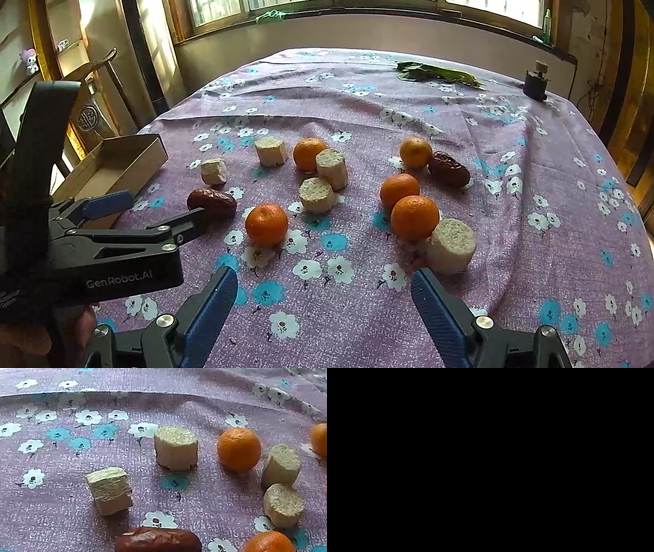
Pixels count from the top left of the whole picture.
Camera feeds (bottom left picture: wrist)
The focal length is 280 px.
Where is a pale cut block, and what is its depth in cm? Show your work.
Position in the image: (110, 490)
Opposite edges: (103, 469), (120, 510)
Size in the image = sqrt((120 - 103)^2 + (510 - 469)^2) = 44 px
Real size: about 2.7 cm
Depth = focal length * real size / size in the image = 280 * 2.7 / 44 = 17.2 cm
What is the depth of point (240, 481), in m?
0.200
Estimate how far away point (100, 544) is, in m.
0.167
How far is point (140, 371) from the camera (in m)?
0.319
